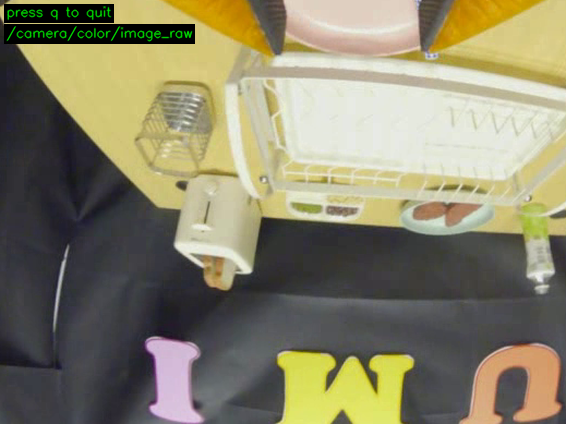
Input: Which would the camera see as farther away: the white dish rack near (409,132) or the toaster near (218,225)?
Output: the toaster
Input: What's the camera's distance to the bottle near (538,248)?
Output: 54.4cm
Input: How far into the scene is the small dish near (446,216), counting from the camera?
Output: 65.8cm
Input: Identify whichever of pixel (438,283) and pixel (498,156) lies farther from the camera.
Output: pixel (438,283)
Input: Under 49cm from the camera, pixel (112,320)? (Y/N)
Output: N
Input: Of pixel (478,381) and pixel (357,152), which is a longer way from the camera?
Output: pixel (478,381)
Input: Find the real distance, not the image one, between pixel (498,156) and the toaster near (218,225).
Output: 47.8cm
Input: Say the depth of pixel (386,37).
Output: 27.5cm
